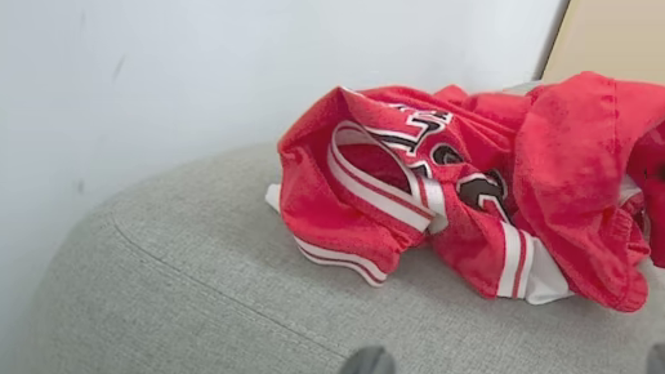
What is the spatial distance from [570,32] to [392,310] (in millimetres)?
1335

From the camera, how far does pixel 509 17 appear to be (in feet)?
4.155

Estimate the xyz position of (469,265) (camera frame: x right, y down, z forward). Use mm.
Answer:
(81, 45, 373)

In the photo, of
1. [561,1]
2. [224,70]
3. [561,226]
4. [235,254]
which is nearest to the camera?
[561,226]

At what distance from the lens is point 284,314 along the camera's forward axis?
0.368 metres

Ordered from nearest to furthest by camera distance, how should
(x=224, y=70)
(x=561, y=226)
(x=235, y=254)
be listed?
(x=561, y=226) < (x=235, y=254) < (x=224, y=70)

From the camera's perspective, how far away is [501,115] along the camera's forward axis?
0.395 m

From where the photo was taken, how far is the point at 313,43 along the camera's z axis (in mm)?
782

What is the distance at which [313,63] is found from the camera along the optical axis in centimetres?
79.7

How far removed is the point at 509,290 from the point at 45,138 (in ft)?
1.220

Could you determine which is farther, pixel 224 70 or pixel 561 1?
pixel 561 1

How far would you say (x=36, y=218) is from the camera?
568mm

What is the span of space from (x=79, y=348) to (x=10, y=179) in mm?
178

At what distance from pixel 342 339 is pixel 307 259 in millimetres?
61

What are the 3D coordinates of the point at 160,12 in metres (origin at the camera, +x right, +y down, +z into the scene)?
(-0.132, -0.137, 0.592)

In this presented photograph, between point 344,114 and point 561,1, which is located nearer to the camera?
point 344,114

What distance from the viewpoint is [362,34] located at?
85.5 cm

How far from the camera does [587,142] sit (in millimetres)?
329

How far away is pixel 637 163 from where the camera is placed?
36.2cm

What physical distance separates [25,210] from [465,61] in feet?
2.656

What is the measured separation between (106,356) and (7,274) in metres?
0.204

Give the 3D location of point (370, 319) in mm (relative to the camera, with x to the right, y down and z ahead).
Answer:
(20, 75, 361)

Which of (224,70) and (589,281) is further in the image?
(224,70)
